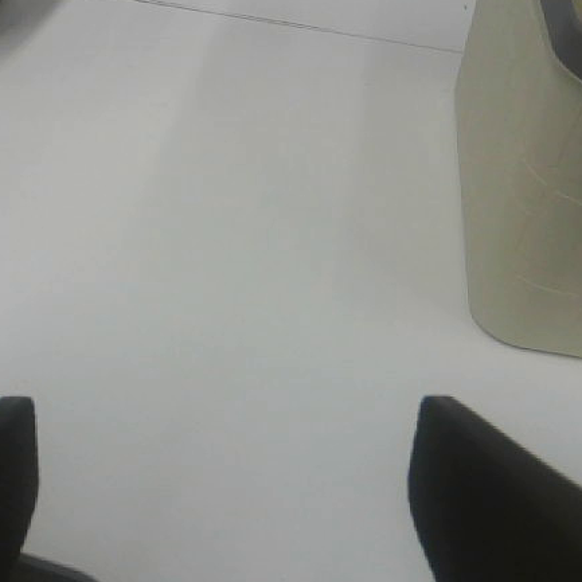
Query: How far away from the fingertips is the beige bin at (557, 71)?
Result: ~203 millimetres.
